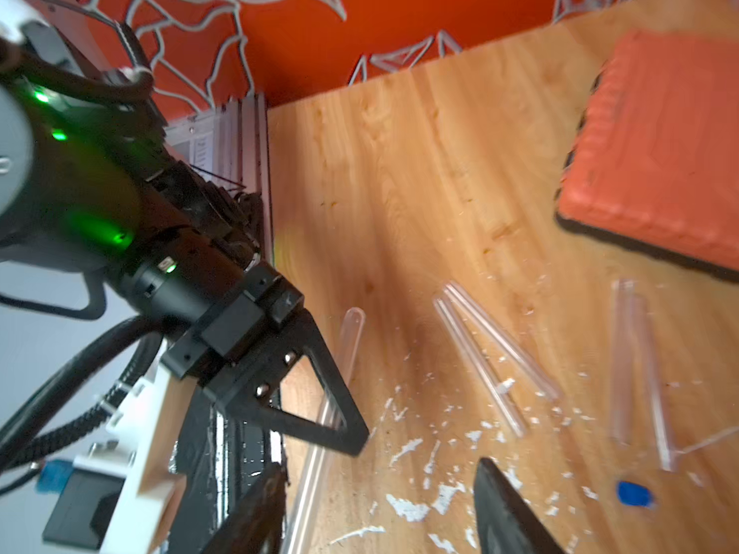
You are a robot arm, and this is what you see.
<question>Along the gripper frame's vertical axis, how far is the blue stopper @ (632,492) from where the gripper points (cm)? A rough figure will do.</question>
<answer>down: 18 centimetres</answer>
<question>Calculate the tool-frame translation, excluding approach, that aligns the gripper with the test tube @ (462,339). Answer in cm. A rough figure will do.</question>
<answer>right: 8 centimetres / down: 12 centimetres</answer>
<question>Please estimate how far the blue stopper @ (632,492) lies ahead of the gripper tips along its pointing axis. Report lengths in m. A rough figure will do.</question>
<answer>0.12 metres</answer>
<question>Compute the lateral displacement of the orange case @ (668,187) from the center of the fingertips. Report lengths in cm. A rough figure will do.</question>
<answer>right: 28 centimetres</answer>
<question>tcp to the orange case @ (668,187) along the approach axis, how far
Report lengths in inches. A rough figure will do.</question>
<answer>11 inches</answer>
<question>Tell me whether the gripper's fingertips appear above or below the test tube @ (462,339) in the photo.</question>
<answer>below</answer>
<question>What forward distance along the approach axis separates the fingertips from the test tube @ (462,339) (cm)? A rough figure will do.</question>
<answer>23 centimetres</answer>
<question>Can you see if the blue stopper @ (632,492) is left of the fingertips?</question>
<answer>no</answer>
